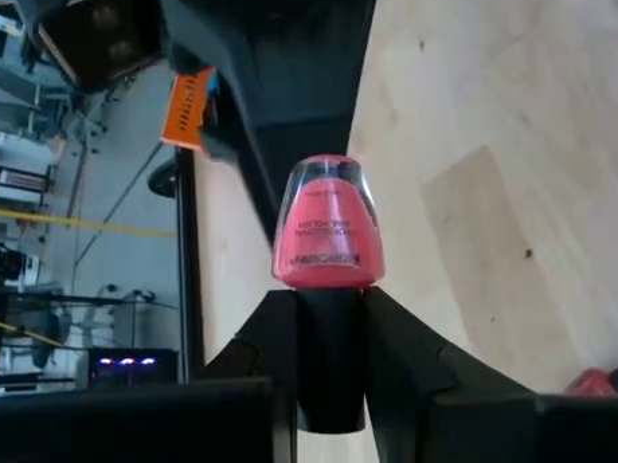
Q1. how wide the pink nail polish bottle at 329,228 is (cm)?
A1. 2.2

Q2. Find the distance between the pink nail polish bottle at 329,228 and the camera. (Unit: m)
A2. 0.093

